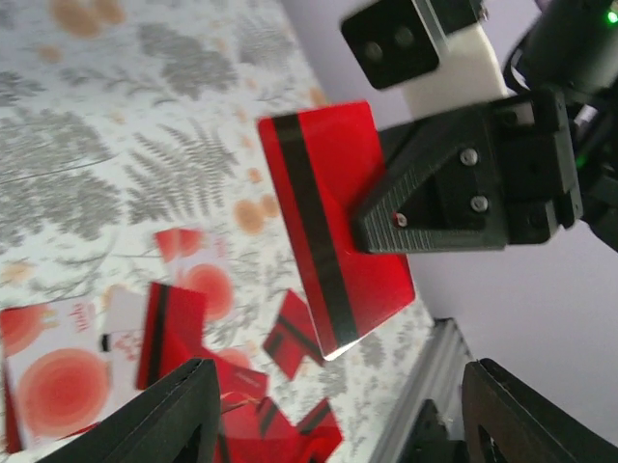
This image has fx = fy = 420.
Check whether the spot at pixel column 326, row 122 lies at a greater depth than the spot at pixel column 416, row 308. (yes/no)
=> no
Tell me if the spot at pixel column 324, row 319 is beyond 80 mm from the camera. (yes/no)
=> yes
Work out how far the spot at pixel column 617, row 163 is from the camera's viewpoint. Reply in plain English.
=> The depth of the spot at pixel column 617, row 163 is 220 mm.
